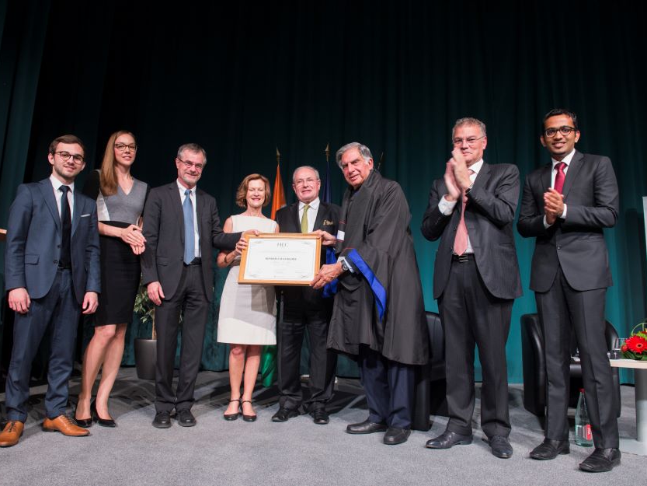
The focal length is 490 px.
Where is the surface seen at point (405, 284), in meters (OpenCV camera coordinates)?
(0.45, 0.23, 2.68)

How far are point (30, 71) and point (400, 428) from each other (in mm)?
4086

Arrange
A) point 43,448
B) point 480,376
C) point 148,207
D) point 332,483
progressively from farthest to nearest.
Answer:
point 480,376, point 148,207, point 43,448, point 332,483

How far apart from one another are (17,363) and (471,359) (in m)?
2.31

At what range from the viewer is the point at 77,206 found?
268cm

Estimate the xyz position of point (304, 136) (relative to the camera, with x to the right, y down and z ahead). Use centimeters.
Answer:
(-23, -124, 573)

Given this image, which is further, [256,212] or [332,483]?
[256,212]

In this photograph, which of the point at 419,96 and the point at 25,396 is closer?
the point at 25,396

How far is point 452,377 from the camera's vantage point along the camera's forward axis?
256cm

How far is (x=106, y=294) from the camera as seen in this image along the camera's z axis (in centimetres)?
284

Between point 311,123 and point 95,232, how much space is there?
3454 mm

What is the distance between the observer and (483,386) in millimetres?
2513

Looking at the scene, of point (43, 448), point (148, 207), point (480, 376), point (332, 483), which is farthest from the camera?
point (480, 376)

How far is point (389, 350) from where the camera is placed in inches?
103

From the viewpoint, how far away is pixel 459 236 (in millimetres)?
2559

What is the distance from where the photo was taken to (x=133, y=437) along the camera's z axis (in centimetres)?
257

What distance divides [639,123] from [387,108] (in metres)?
2.58

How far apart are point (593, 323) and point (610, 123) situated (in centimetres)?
369

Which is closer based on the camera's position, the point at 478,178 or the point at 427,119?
the point at 478,178

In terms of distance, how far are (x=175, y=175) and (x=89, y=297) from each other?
3381mm

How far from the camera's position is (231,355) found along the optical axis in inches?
126

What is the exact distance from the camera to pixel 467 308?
99.8 inches

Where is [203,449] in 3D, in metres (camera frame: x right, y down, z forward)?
(-0.58, 0.99, 2.36)
